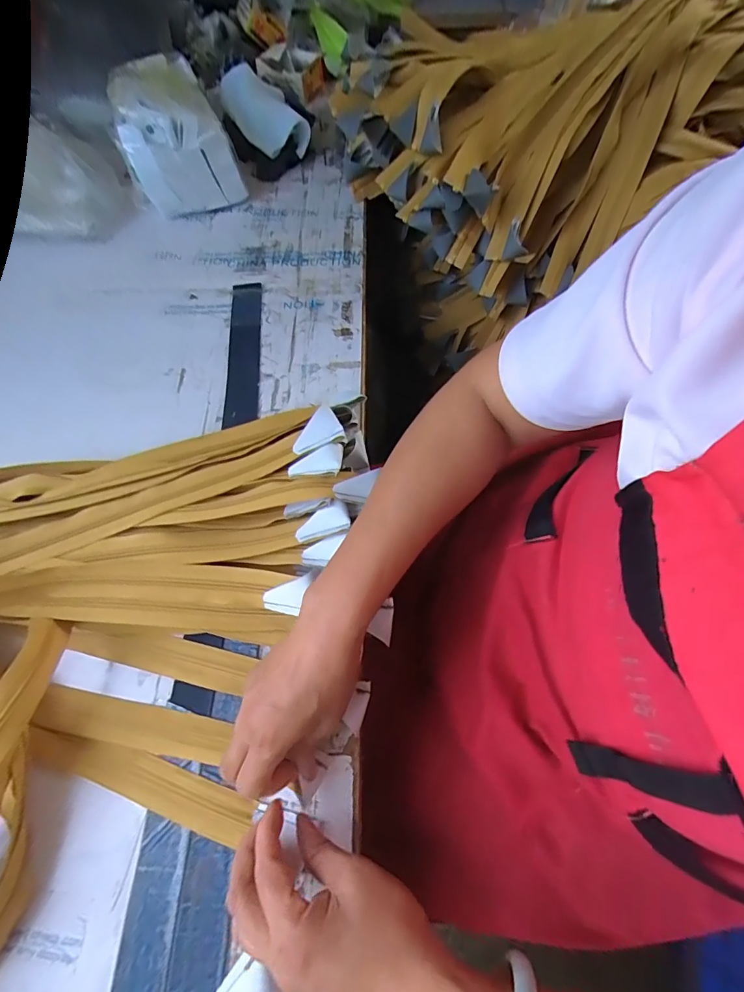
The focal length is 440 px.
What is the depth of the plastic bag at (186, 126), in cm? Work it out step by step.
Opposite edges: (142, 58), (202, 213)
Physical size ≈ 23.3 cm
Size in pixels = sqrt((202 - 142)^2 + (213 - 58)^2) = 166 px
Depth = focal length * physical size / size in pixels = 440 * 23.3 / 166 = 61.8 cm
